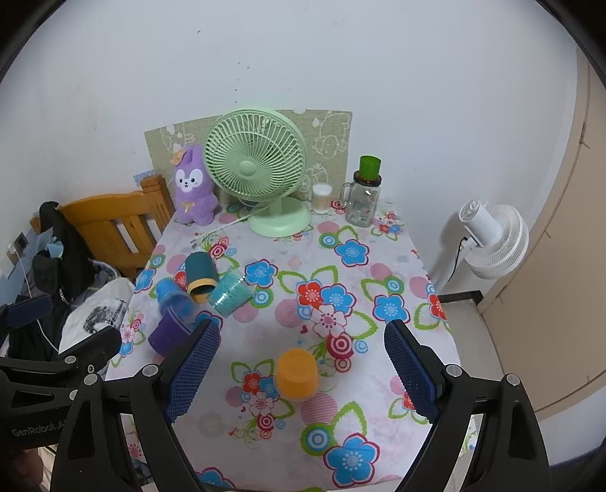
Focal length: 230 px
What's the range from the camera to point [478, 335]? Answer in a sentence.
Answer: Its depth is about 42.7 inches.
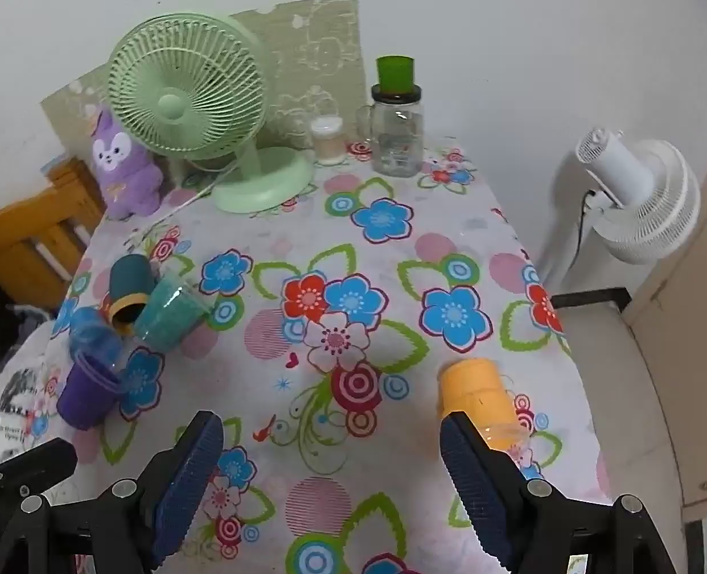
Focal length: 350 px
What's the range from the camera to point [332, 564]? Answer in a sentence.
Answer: Its depth is about 8.9 inches.
